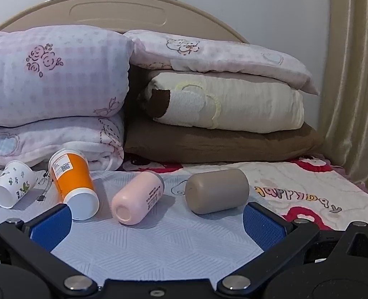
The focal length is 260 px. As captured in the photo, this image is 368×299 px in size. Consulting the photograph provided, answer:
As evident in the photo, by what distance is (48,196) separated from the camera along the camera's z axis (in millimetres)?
473

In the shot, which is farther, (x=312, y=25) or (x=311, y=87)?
(x=312, y=25)

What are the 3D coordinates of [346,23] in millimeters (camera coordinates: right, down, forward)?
(815, -603, 1036)

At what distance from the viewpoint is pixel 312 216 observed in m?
0.552

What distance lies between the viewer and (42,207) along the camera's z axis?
436 mm

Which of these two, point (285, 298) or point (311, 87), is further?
point (311, 87)

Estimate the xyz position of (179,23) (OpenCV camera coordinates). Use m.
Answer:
(-0.011, -0.520, 1.021)

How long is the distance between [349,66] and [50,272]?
138.2cm

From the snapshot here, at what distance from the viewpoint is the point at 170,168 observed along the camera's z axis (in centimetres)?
72.0

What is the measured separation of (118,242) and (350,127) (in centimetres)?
119.3

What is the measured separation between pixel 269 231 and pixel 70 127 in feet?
1.768

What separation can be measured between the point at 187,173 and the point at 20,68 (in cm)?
47.1

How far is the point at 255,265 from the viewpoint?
0.067 meters

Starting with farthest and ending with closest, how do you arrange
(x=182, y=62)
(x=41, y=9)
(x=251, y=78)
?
(x=41, y=9), (x=251, y=78), (x=182, y=62)

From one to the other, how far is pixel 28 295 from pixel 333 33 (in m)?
1.538

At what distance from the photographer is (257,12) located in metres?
1.134

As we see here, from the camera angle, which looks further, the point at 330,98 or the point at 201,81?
the point at 330,98

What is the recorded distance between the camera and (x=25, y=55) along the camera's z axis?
0.474 meters

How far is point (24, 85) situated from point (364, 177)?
1.298 metres

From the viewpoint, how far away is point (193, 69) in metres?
0.712

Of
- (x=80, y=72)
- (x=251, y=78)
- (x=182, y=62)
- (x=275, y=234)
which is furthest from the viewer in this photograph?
(x=251, y=78)

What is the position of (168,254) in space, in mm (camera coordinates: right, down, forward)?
(-20, 155, 375)

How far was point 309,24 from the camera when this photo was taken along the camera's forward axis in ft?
3.933
